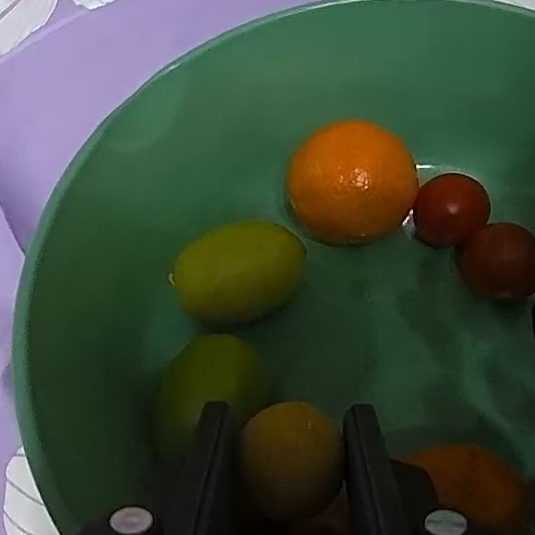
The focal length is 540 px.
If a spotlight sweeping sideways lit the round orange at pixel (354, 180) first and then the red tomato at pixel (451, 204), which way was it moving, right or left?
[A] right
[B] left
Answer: A
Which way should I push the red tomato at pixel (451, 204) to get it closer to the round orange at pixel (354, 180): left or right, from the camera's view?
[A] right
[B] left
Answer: B
